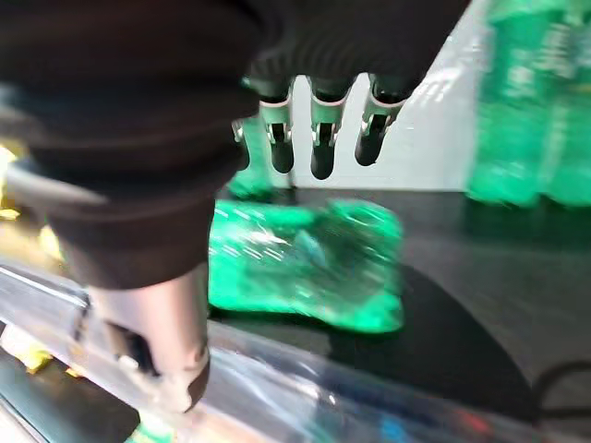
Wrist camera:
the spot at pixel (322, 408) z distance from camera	0.118 metres
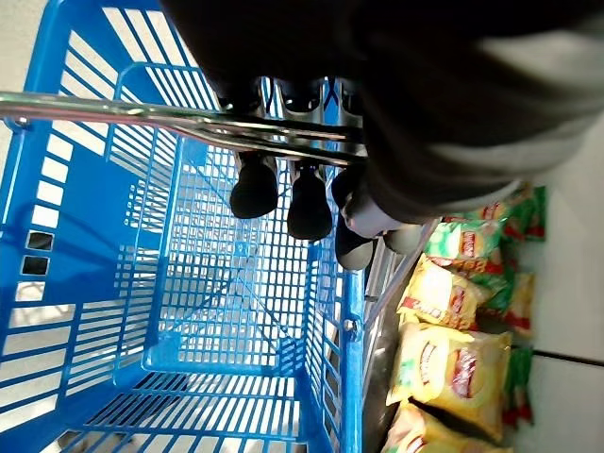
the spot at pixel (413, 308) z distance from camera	0.652 metres
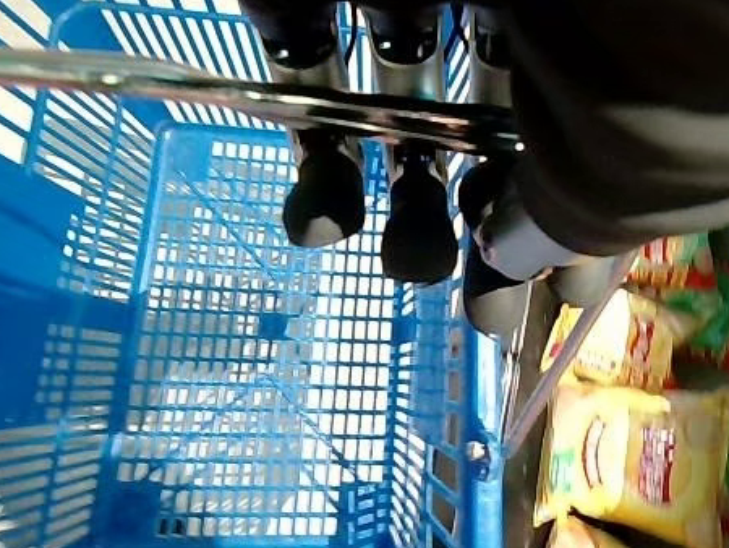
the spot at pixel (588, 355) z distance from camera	0.615 metres
